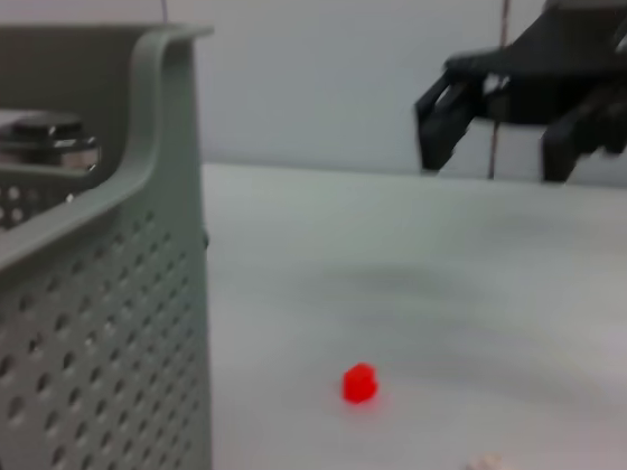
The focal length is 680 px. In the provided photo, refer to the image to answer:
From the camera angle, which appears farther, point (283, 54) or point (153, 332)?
point (283, 54)

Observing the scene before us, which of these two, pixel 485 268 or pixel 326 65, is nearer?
pixel 485 268

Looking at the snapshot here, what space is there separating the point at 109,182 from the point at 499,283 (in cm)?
38.3

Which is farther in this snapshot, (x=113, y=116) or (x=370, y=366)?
(x=370, y=366)

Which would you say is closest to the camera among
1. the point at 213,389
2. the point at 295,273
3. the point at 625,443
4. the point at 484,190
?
the point at 625,443

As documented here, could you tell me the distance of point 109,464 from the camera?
0.188 m

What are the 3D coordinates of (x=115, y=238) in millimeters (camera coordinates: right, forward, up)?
(-54, 186, -1)

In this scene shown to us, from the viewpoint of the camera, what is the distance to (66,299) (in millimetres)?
164

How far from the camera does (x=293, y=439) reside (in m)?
0.333

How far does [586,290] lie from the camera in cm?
49.4

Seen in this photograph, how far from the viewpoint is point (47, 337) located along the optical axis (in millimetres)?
157

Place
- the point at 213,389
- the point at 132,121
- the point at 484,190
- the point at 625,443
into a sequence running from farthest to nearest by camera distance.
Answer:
1. the point at 484,190
2. the point at 213,389
3. the point at 625,443
4. the point at 132,121

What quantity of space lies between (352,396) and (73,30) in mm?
220

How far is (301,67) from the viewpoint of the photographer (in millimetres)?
805

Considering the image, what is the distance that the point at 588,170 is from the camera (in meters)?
0.760

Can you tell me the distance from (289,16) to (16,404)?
0.704 metres

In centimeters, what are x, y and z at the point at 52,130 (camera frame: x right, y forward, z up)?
(-17.3, 45.4, 6.9)

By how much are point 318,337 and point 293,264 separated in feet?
0.404

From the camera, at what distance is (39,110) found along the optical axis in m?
0.290

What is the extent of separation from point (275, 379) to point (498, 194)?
0.421 m

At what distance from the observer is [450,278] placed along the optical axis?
0.517 m

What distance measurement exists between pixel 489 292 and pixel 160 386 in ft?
1.059

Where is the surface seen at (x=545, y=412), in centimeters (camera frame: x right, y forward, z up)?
(11.9, 35.3, -9.1)
